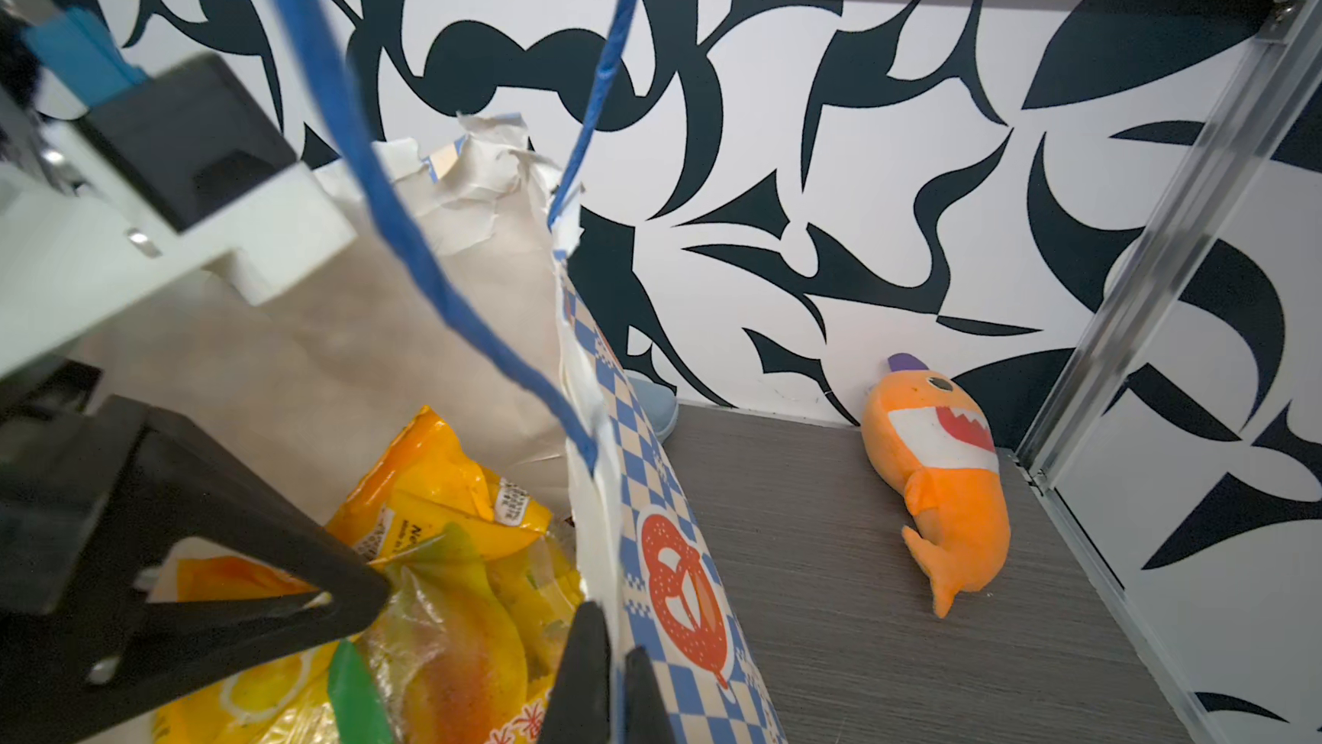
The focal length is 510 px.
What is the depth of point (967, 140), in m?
0.462
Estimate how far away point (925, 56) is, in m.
0.436
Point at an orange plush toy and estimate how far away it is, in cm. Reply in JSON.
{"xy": [926, 429], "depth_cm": 45.5}
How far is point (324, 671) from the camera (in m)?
0.155
